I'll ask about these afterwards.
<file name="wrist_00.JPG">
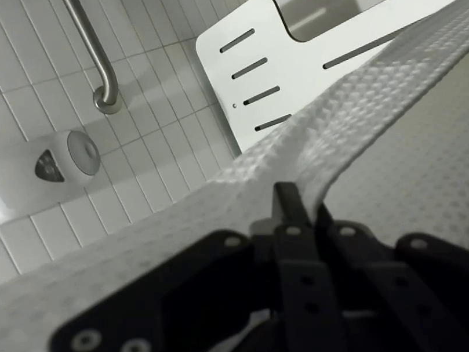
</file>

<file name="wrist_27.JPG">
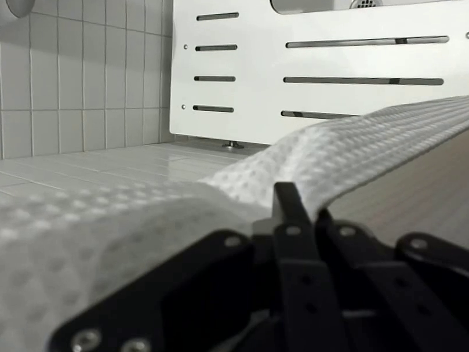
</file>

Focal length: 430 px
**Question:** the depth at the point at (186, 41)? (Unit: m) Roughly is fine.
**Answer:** 1.3

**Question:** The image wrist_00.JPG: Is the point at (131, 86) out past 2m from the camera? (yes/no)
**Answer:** No

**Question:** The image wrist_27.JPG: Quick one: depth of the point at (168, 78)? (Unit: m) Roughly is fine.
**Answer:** 1.4

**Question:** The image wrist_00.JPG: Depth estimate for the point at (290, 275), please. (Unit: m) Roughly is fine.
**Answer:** 0.1

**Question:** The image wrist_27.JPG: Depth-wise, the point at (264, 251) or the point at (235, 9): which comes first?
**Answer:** point at (264, 251)

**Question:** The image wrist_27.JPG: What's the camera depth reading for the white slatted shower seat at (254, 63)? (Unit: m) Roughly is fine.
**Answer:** 1.2

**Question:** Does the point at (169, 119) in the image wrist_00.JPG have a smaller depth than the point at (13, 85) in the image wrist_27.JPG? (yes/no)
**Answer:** No

